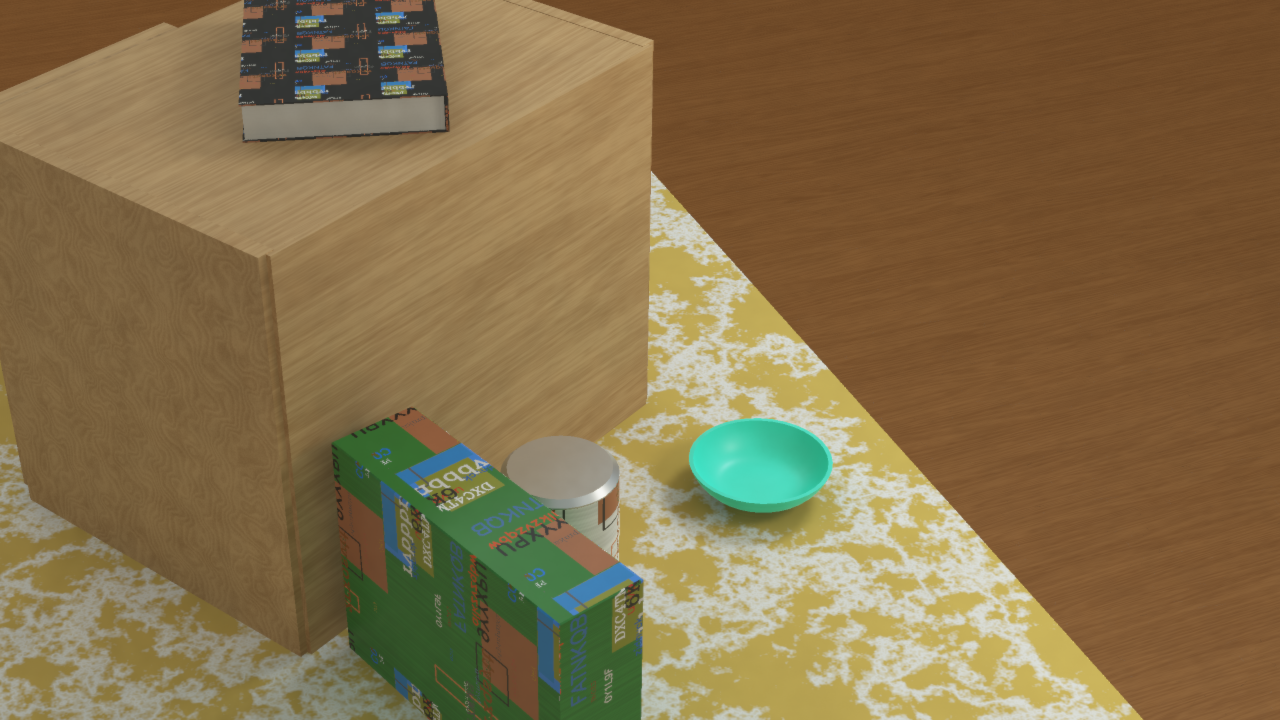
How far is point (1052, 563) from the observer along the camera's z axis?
2.586 metres

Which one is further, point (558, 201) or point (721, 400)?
point (721, 400)

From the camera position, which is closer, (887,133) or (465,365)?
(465,365)

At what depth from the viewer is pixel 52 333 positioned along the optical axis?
1277 mm

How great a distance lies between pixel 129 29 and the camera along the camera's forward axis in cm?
390.3

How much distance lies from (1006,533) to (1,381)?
1490 mm

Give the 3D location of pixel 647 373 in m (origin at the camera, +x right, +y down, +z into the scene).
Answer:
(0.006, 0.010, 1.493)

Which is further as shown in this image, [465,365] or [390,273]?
[465,365]

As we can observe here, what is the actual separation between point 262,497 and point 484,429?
0.181 metres

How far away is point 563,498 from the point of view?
1224 mm

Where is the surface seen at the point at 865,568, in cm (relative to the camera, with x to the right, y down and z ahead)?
(15.0, 13.9, 134.4)

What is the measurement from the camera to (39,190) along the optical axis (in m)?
1.211

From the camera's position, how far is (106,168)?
3.898 ft

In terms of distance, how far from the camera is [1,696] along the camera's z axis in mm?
1232

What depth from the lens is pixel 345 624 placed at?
128.6 cm

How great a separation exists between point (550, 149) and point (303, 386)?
0.235 metres

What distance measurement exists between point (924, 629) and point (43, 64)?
2.886m
